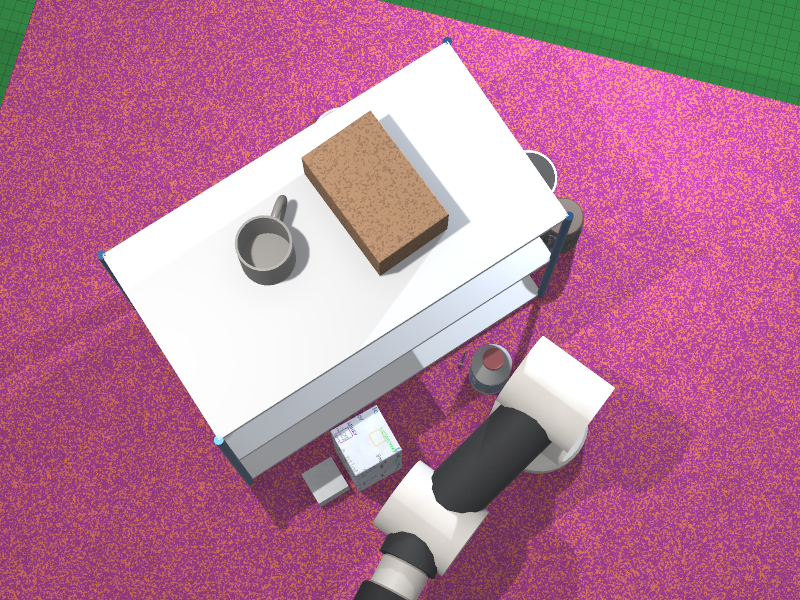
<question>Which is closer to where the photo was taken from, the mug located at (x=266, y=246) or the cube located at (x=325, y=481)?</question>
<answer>mug</answer>
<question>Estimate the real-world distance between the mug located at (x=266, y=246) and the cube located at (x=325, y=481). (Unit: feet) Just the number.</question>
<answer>1.5</answer>
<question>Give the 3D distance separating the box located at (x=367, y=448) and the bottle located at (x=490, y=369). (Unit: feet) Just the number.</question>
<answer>0.7</answer>
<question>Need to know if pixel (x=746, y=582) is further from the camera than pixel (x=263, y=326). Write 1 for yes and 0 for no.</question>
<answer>1</answer>
